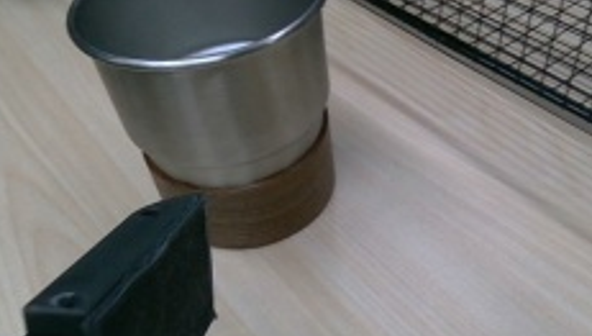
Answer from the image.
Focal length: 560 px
From the viewpoint of this shot, is pixel <472, 111> under 0.6 meters away? Answer yes or no.
Answer: Yes
Let me know the depth of pixel <321, 155>. (in m)
Answer: 0.201 meters
distance from pixel <472, 111> to pixel <383, 132> in m?
Answer: 0.043 meters
